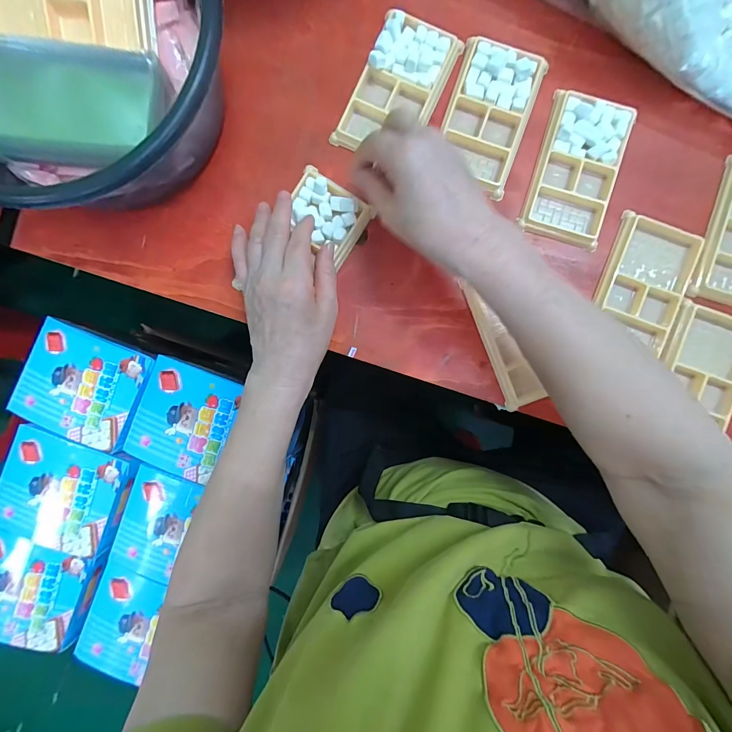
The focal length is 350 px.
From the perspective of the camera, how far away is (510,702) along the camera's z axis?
0.592ft

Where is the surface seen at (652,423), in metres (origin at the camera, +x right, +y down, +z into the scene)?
(0.189, 0.038, 0.231)

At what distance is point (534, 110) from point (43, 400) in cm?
69.8

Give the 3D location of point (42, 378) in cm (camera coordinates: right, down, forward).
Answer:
(-45.1, 1.7, 48.7)

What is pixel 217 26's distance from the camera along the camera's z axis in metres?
0.247

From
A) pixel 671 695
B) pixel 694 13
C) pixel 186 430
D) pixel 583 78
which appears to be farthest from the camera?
pixel 186 430

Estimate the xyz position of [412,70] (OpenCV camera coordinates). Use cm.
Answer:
(4.4, -27.9, 32.9)

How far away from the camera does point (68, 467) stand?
487mm

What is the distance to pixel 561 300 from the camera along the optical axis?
23.6cm

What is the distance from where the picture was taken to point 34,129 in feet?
0.937

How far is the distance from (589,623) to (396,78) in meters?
0.461

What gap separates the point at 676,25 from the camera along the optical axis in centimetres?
28.4

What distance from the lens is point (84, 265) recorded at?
1.148 ft

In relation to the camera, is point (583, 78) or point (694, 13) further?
point (583, 78)

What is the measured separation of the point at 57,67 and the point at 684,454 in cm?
54.9

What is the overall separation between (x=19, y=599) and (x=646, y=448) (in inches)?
30.44

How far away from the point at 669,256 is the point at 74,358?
2.378ft

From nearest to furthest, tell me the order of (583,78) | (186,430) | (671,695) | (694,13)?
(671,695), (694,13), (583,78), (186,430)

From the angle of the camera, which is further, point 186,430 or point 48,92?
point 186,430

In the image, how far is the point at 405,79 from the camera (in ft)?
1.096

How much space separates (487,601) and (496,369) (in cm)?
19.3

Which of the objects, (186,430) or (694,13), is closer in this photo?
(694,13)

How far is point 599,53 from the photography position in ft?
1.101
